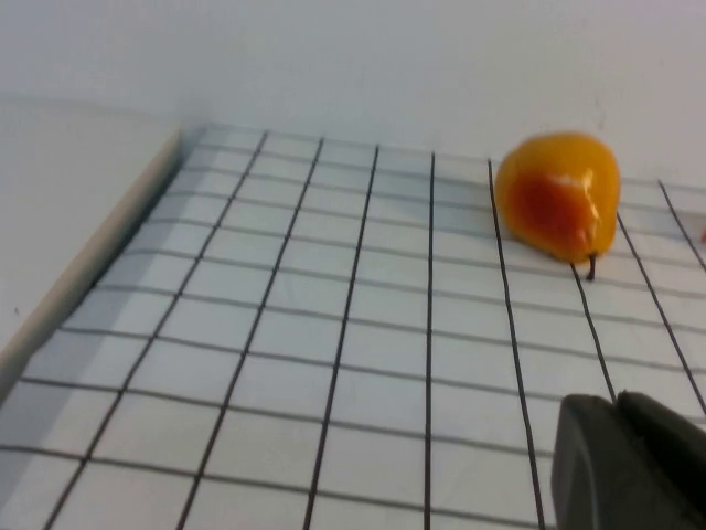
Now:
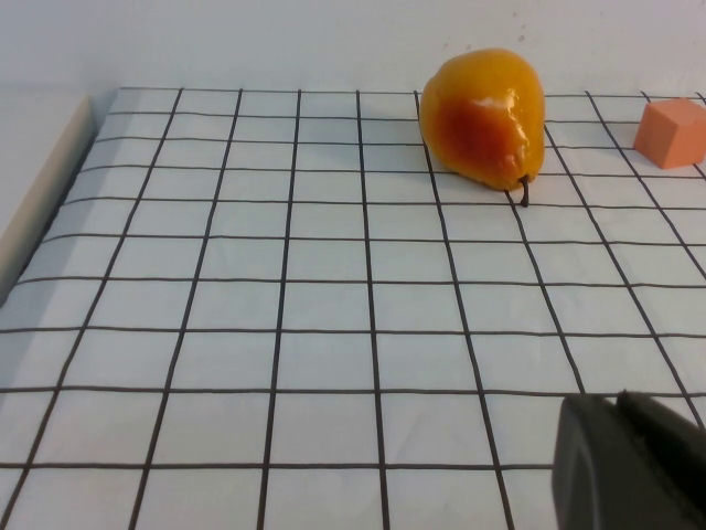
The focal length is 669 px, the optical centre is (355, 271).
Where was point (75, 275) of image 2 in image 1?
[150, 288]
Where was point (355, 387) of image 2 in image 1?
[406, 430]
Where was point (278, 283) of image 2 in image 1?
[340, 321]
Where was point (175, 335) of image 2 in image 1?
[237, 355]
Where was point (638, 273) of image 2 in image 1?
[697, 358]
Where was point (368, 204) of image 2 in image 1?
[434, 259]
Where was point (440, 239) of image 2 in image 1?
[502, 300]
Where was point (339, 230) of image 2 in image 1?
[403, 279]
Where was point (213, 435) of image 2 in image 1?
[264, 456]
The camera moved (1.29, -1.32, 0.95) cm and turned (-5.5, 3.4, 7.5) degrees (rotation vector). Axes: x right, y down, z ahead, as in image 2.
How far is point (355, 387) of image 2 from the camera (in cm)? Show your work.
Match in image 1: (406, 430)
Lens distortion: small
Corrected for the turn = (406, 430) rotated by (5.5, -3.4, -7.5) degrees = (381, 358)
Parallax in y = 358 - 387 = -29 px
Pixels from centre = 358 - 271 = 87 px
Depth = (focal length * move down - pixels from centre * move ahead) / parallax = (669 * (-1.32) - 87 * 0.95) / (-29) = (-883.08 - 82.65) / (-29) = -965.73 / (-29) = 33.3 cm
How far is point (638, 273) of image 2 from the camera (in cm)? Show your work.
Match in image 1: (697, 358)
Lens distortion: small
Corrected for the turn = (697, 358) rotated by (5.5, -3.4, -7.5) degrees = (651, 251)
Parallax in y = 251 - 273 = -22 px
Pixels from centre = 251 - 271 = -20 px
Depth = (focal length * move down - pixels from centre * move ahead) / parallax = (669 * (-1.32) - (-20) * 0.95) / (-22) = (-883.08 - (-19)) / (-22) = -864.08 / (-22) = 39.3 cm
